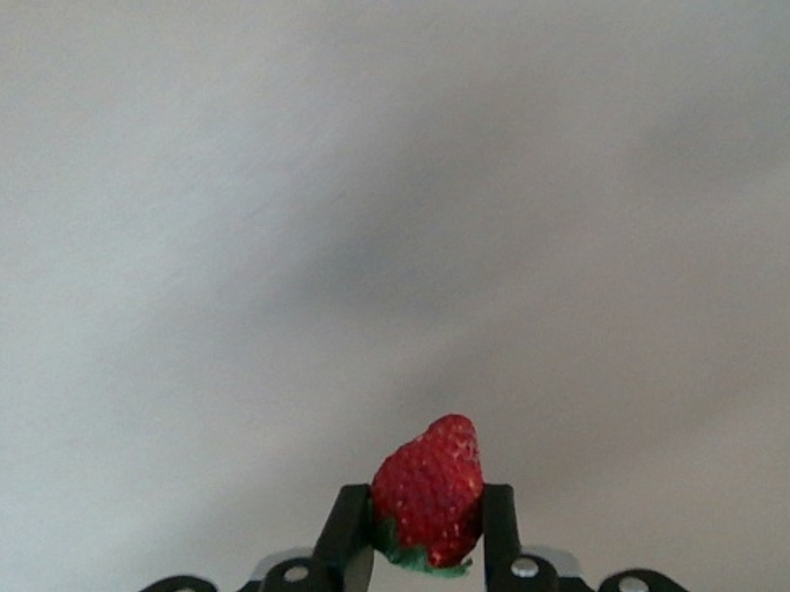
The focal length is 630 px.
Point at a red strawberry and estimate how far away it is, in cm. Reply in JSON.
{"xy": [428, 487], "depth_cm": 15.0}
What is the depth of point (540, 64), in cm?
24.3
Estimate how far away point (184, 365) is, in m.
0.327
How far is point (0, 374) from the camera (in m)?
0.341
